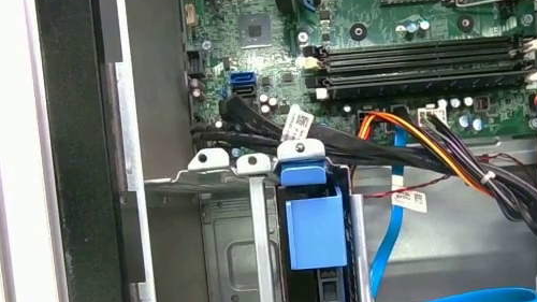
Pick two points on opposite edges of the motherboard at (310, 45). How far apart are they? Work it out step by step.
Real span ≈ 23.6 cm
Opposite edges: (185, 45), (532, 45)
Apparent span = 532 − 185 = 347 px
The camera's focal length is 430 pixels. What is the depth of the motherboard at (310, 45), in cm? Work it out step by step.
Depth = focal length × real span / apparent span = 430 × 23.6 / 347 = 29.2 cm
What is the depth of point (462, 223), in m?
0.320
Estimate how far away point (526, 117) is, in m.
0.300
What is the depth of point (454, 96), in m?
0.295
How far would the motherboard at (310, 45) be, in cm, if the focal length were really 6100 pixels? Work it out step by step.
Depth = focal length × real span / apparent span = 6100 × 23.6 / 347 = 414.9 cm
